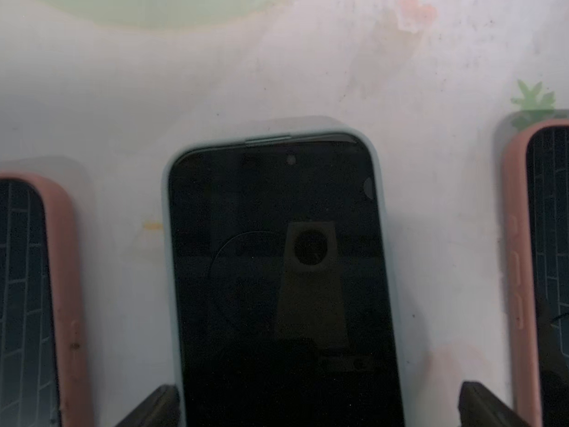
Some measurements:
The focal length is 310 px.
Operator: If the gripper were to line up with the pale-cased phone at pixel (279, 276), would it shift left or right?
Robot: left
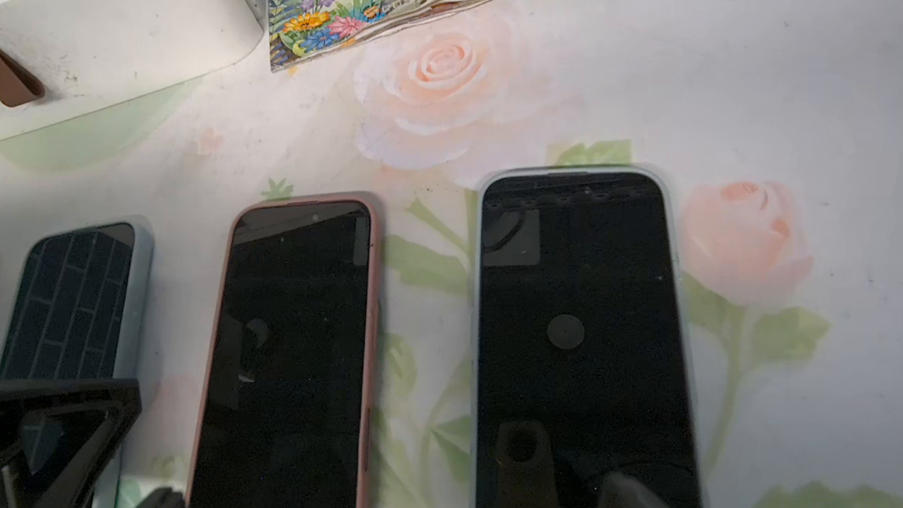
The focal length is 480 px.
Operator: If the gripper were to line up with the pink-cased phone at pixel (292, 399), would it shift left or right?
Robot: left
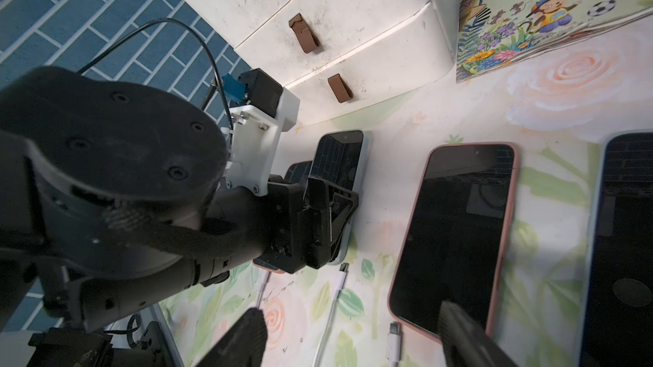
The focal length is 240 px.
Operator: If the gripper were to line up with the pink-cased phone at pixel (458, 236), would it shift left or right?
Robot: right
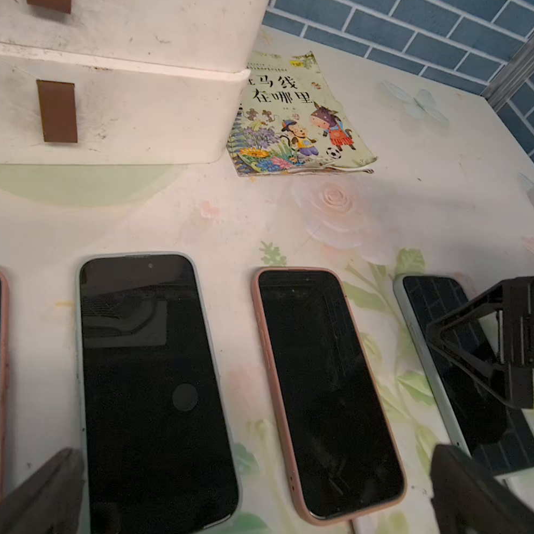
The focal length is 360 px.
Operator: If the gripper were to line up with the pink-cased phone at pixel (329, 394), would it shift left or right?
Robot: right
